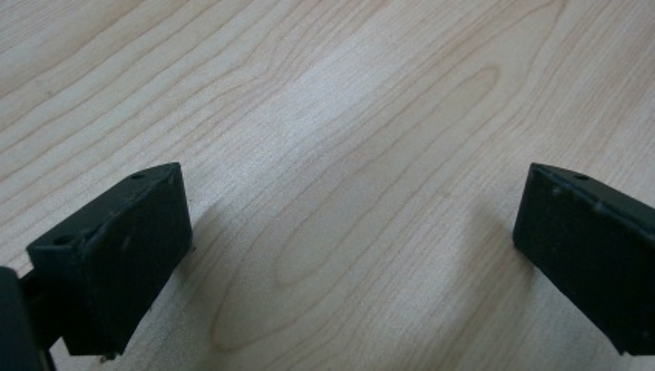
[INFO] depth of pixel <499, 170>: 10 centimeters
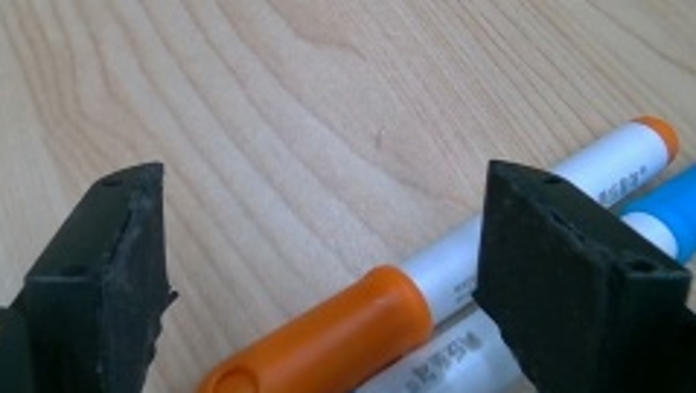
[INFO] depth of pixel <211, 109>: 15 centimeters
